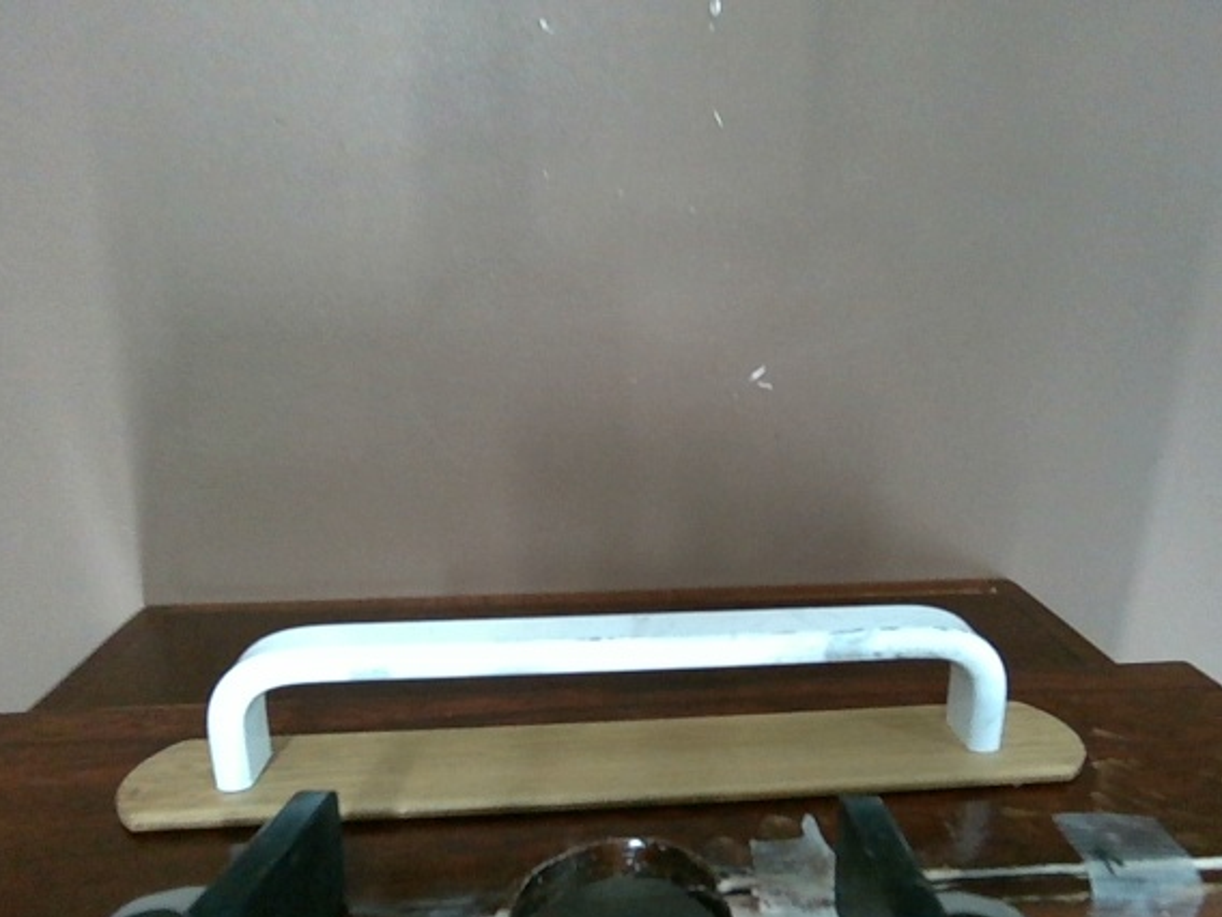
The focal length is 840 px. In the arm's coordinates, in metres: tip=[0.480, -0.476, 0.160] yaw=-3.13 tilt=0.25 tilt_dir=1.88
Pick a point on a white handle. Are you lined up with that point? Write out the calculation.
White handle: pixel (594, 659)
Going straight down, the gripper lands at: (590, 801)
Offset right in the picture ≈ 0.002 m
Offset up in the picture ≈ 0.029 m
Picture right, in the arm's axes = (cos(yaw), sin(yaw)) = (cos(-3.13), sin(-3.13)) = (-1.000, -0.012)
Picture up, in the arm's axes = (-sin(yaw), cos(yaw)) = (0.012, -1.000)
Move = offset right * picture right + offset up * picture up = 0.002 * (-1.000, -0.012) + 0.029 * (0.012, -1.000) = (-0.002, -0.029) m
Goal = tip + move = (0.480, -0.476) + (-0.002, -0.029) = (0.478, -0.505) m
Distance to move = sqrt((-0.002)^2 + (-0.029)^2) = 0.029 m
Lined up (within 0.02 m)? 0.029 >= 0.02, so no
